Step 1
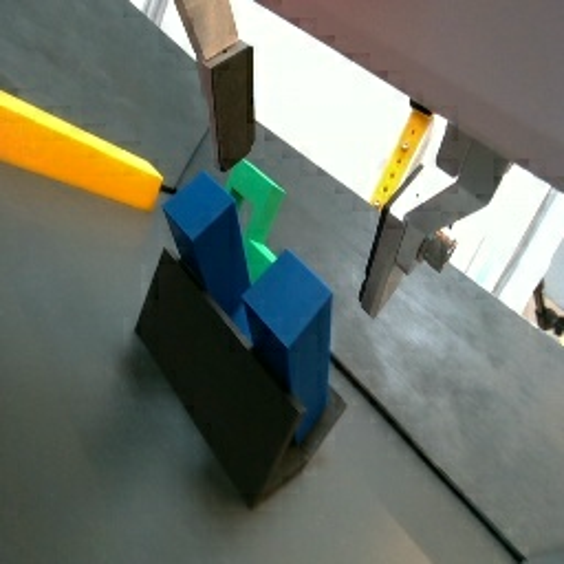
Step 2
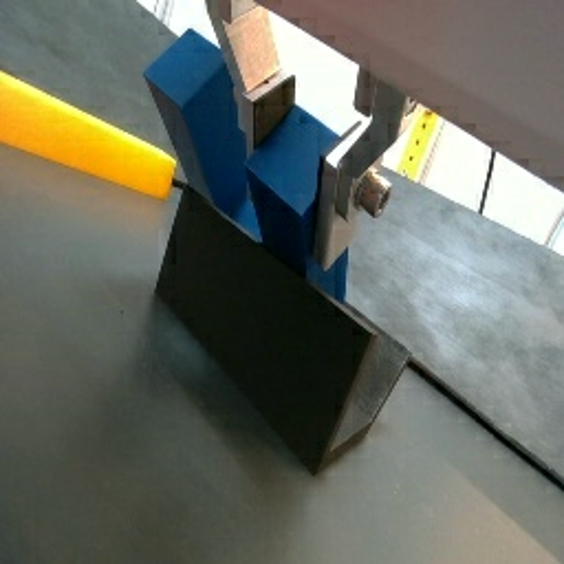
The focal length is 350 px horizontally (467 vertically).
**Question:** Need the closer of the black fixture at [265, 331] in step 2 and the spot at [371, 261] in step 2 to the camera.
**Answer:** black fixture at [265, 331] in step 2

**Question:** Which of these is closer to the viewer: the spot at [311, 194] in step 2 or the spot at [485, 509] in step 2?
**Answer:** spot at [311, 194] in step 2

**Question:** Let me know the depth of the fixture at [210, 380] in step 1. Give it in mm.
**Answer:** 194

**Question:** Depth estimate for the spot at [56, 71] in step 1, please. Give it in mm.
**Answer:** 404

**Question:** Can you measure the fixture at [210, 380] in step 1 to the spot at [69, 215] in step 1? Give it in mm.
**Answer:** 196

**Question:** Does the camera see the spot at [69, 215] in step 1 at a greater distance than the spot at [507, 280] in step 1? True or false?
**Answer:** false

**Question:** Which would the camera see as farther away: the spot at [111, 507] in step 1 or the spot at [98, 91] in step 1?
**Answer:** spot at [98, 91] in step 1

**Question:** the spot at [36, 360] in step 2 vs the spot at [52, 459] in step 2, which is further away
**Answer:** spot at [36, 360] in step 2

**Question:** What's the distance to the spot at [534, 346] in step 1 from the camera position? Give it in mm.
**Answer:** 395

